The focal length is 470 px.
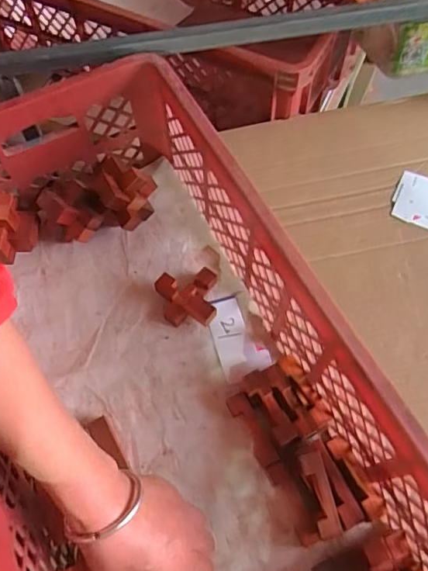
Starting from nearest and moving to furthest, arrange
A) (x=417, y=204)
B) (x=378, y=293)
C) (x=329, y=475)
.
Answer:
(x=329, y=475)
(x=378, y=293)
(x=417, y=204)

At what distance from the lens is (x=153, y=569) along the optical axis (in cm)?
37.9

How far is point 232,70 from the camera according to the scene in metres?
0.68

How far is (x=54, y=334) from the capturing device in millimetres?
570

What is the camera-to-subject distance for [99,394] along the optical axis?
1.757 ft

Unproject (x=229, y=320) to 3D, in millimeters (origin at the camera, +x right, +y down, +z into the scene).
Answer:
(18, 42, 574)

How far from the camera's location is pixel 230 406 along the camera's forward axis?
52.1 cm

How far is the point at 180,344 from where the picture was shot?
1.853 feet

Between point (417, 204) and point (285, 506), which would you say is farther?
point (417, 204)

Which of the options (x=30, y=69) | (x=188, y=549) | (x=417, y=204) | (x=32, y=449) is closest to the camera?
(x=32, y=449)

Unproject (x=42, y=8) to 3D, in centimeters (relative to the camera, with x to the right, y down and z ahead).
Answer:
(-28.2, -45.3, 77.3)

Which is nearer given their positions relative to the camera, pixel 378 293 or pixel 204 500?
pixel 204 500

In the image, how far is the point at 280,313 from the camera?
0.50m

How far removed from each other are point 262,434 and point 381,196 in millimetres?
375

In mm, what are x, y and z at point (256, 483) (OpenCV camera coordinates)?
(44, 207, 496)

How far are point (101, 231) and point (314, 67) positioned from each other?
0.37 m

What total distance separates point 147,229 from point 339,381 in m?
0.33

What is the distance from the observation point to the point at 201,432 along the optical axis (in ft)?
1.70

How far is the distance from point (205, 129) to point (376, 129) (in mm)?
342

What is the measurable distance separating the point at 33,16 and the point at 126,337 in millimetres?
603

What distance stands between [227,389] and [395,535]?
8.34 inches

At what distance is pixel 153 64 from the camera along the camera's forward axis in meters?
0.53

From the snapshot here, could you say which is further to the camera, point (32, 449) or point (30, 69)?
point (30, 69)
